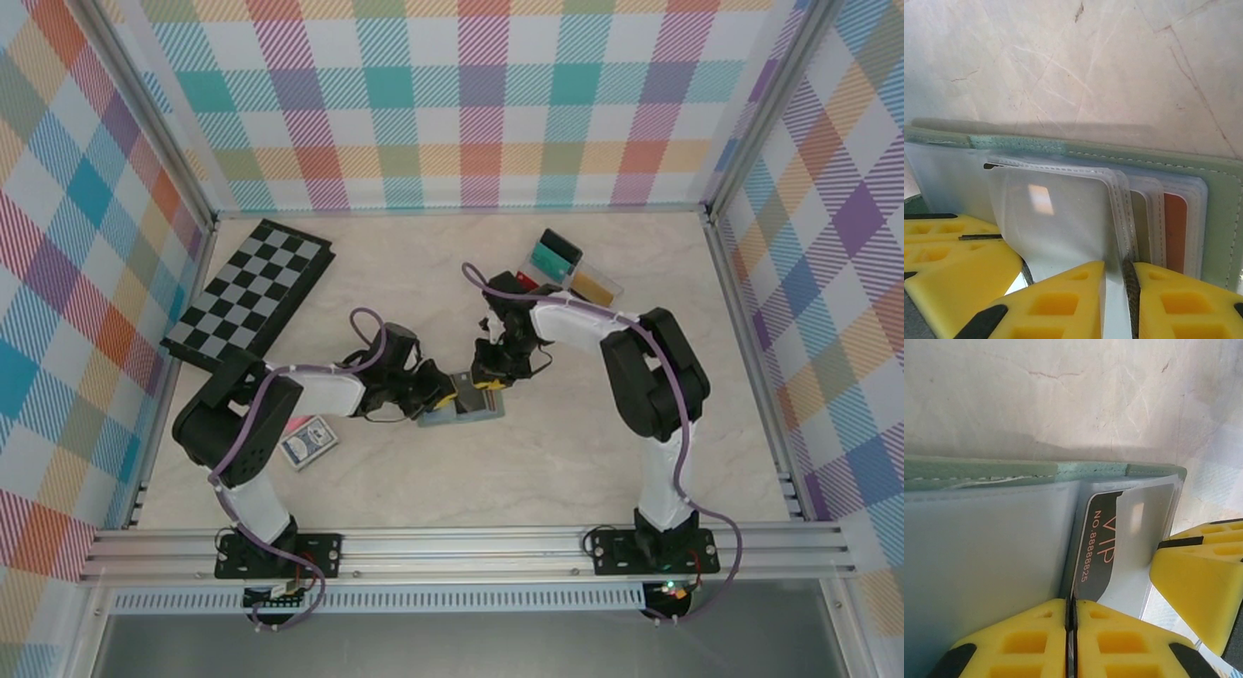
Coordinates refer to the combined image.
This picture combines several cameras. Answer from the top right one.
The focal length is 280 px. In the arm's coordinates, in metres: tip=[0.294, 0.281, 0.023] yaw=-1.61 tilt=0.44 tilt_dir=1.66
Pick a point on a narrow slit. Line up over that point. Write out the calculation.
Narrow slit: pixel (1116, 283)
Where the gripper would land: (1119, 273)
Offset right in the picture ≈ -0.001 m
Offset up in the picture ≈ -0.005 m
Picture right, in the arm's axes = (cos(yaw), sin(yaw)) = (cos(-1.61), sin(-1.61)) = (-0.039, -0.999)
Picture up, in the arm's axes = (-sin(yaw), cos(yaw)) = (0.999, -0.039)
Move = offset right × picture right + offset up × picture up = -0.001 × (-0.039, -0.999) + (-0.005) × (0.999, -0.039) = (-0.005, 0.001) m
Target = tip + move = (0.294, 0.281) + (-0.005, 0.001) = (0.289, 0.282) m
Distance to move = √((-0.005)² + 0.001²) = 0.005 m
Already lined up (within 0.02 m)? 0.005 < 0.02, so yes
